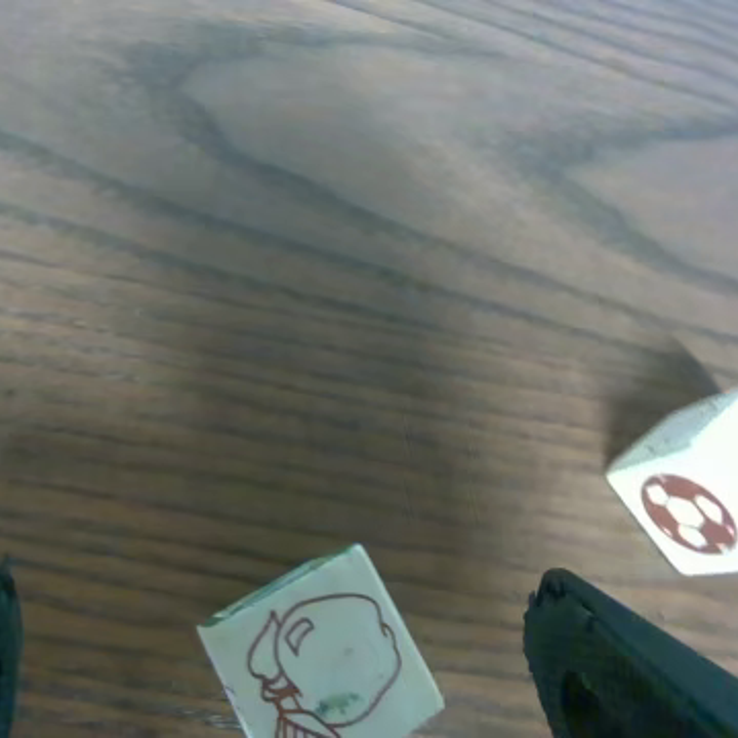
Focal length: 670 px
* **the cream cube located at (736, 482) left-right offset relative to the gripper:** 9.6 cm right.
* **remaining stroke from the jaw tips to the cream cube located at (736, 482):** 4.2 cm.
